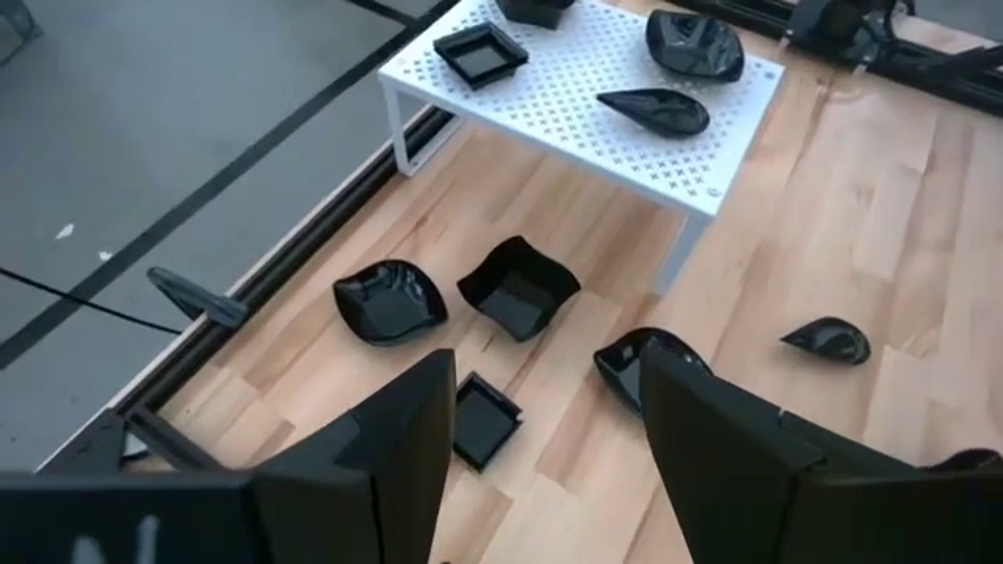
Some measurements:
is the plates thinner than 2 inches across
no
What's the distance to the plates from the camera position?
~18.7 inches
